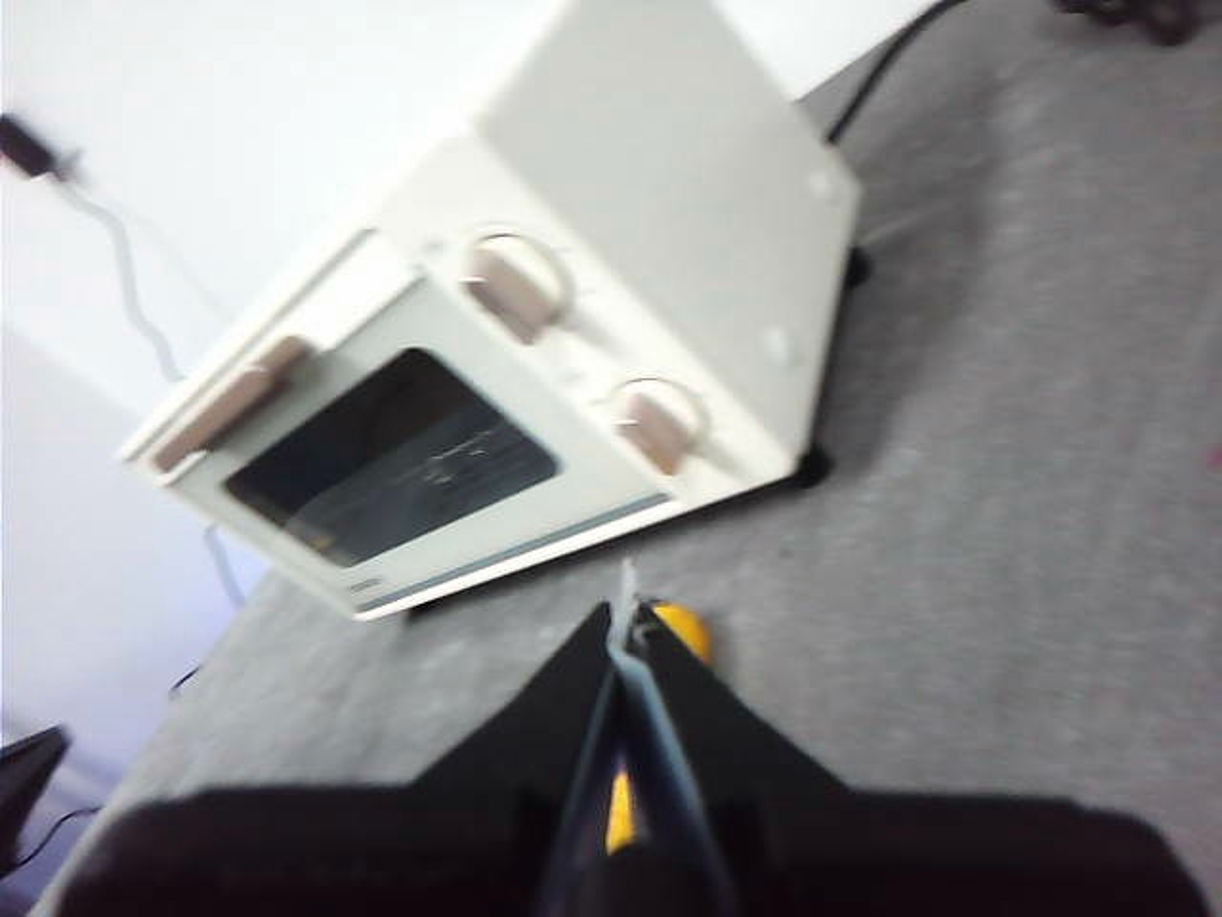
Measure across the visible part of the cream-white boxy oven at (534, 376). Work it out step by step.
True span ≈ 41.2 cm
Opposite edges: (317, 593), (800, 112)
Apparent span = √((800 − 317)² + (593 − 112)²) = 682 px
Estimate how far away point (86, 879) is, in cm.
5.3
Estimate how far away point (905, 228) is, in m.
0.469
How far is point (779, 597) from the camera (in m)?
0.346
